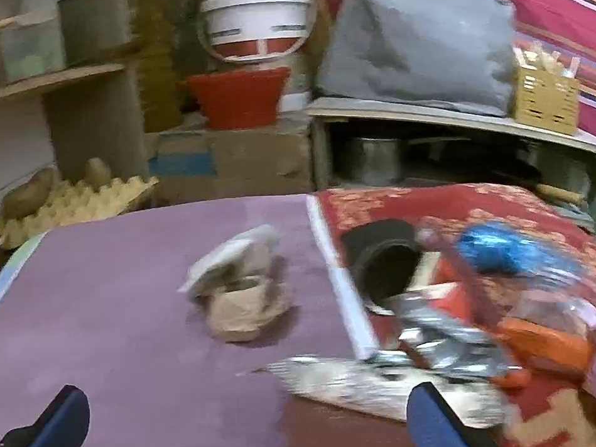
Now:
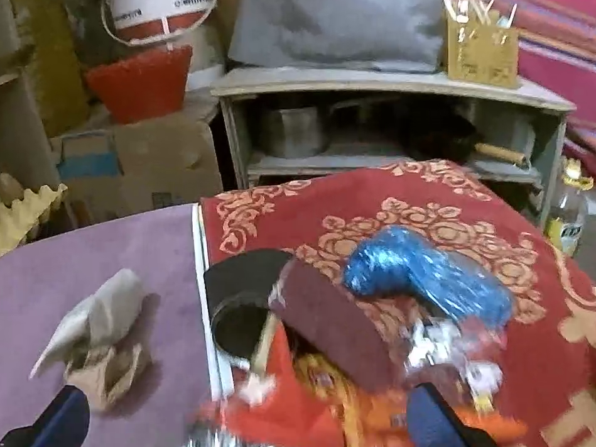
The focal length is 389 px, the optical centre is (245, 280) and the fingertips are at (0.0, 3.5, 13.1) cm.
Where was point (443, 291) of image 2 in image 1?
[536, 265]
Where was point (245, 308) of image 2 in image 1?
[397, 251]
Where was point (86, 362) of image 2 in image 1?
[241, 286]
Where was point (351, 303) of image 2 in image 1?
[467, 268]
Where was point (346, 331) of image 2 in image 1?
[470, 286]
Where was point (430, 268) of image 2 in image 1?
[525, 248]
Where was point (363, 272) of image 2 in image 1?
[469, 250]
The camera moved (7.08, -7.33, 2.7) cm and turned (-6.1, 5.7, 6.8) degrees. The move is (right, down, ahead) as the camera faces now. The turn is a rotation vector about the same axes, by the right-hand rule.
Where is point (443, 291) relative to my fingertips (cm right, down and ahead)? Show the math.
Same point in image 1: (536, 265)
Lens distortion: too large to triangulate
Depth by eye ≈ 24.3 cm
Right of the camera ≈ 13.6 cm
Down from the camera ≈ 0.7 cm
From the fingertips = (right, down, depth) − fingertips = (13.6, 0.7, 24.3) − (0.0, 3.5, 13.1) = (13.6, -2.8, 11.2) cm
Would closing now pinch that exact spot? no
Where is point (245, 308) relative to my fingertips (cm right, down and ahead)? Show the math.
Same point in image 1: (397, 251)
Lens distortion: small
Without the rotation = (397, 251) rotated by (6.1, -5.7, -6.8) degrees = (349, 195)
Parallax in y = 195 − 308 = -113 px
Pixels from centre = 195 − 280 = -85 px
Depth = (focal length × move down − pixels from centre × move ahead) / parallax = (389 × (-7.33) − (-85) × 2.7) / (-113) = (-2851.37 − (-229.5)) / (-113) = -2621.87 / (-113) = 23.2 cm
Right of the camera = (x − centre x) × depth / focal length = (245 − 245) × 23.2 / 389 = 0.0 cm
Down from the camera = (y − centre y) × depth / focal length = (308 − 280) × 23.2 / 389 = 1.7 cm
From the fingertips = (right, down, depth) − fingertips = (0.0, 1.7, 23.2) − (0.0, 3.5, 13.1) = (0.0, -1.8, 10.1) cm
Would closing now pinch that exact spot? no
